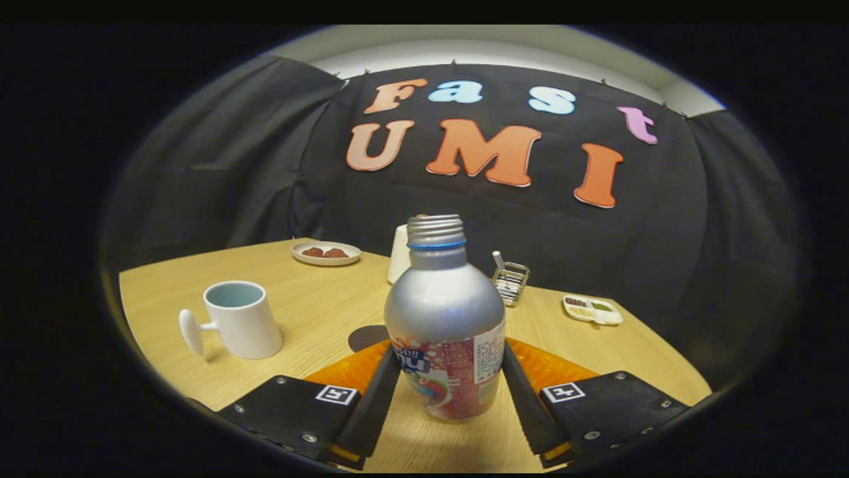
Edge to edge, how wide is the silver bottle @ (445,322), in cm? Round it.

About 6 centimetres.

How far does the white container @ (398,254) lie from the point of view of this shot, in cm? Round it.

About 54 centimetres.

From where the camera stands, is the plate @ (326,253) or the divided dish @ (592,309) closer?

The divided dish.

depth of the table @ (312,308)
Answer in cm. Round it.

About 35 centimetres.

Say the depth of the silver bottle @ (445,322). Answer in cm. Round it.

About 10 centimetres.

